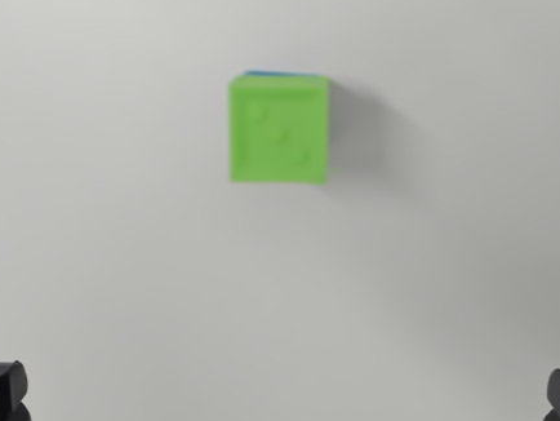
<question>Let me know the depth of the spot at (290,346). (Unit: mm)</question>
<answer>500 millimetres</answer>
<question>distance from camera to the spot at (281,415)? (Unit: mm)</question>
<answer>515 millimetres</answer>
<question>From the camera, how far is the spot at (258,296)? (Unit: mm)</question>
<answer>489 millimetres</answer>
<question>how far away is the spot at (84,239) from the camera in this shot
(Unit: mm)</question>
<answer>480 millimetres</answer>
<question>depth of the spot at (345,159)
(Unit: mm)</question>
<answer>460 millimetres</answer>
<question>depth of the spot at (365,16)
(Unit: mm)</question>
<answer>435 millimetres</answer>
<question>Give me the depth of the spot at (170,249). (Unit: mm)</question>
<answer>481 millimetres</answer>
